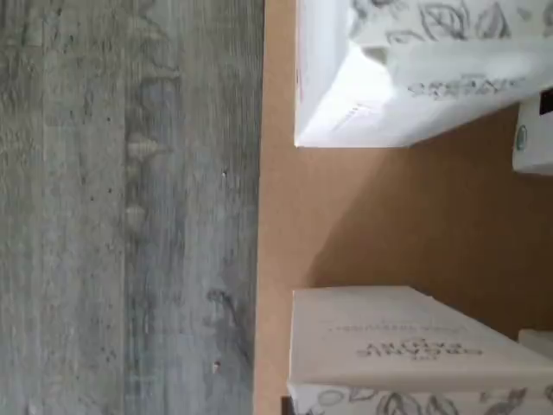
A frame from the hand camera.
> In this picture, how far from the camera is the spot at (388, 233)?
Approx. 30.2 centimeters
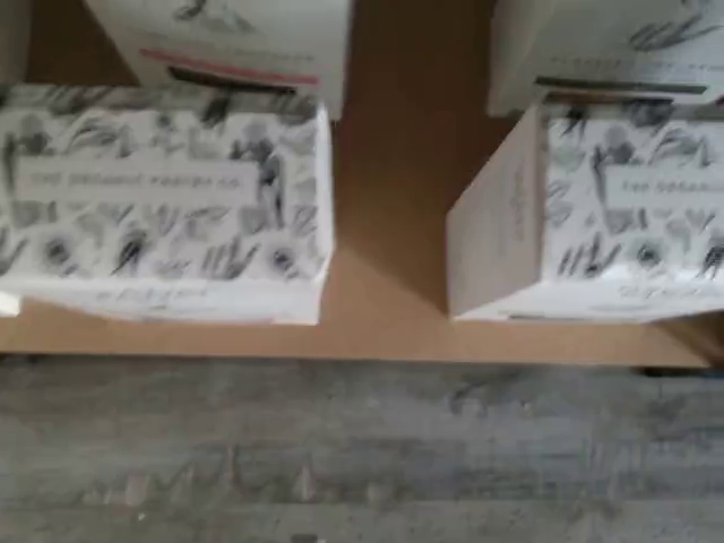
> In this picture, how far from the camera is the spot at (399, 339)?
Approx. 40.8 centimeters
